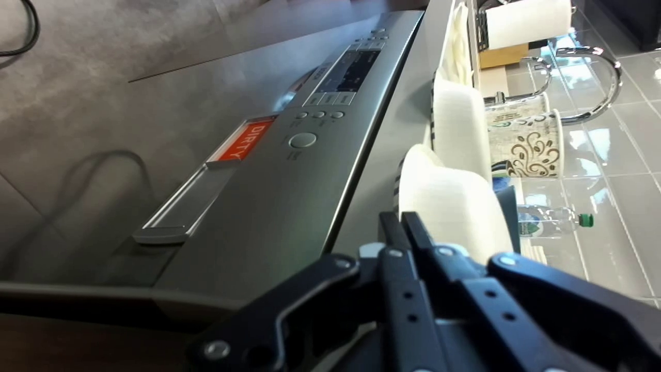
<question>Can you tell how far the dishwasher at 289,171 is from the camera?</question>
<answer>10.6 inches</answer>
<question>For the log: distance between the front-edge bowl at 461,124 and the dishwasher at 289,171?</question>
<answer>5.4 inches</answer>
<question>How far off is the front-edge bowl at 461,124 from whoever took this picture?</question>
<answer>11.5 inches</answer>
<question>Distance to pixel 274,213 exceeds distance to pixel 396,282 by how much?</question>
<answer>5.3 inches</answer>
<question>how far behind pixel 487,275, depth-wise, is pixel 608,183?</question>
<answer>35.8 inches</answer>
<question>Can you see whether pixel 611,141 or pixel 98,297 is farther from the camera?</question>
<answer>pixel 611,141</answer>
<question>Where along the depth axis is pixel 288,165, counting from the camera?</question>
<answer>10.9 inches</answer>
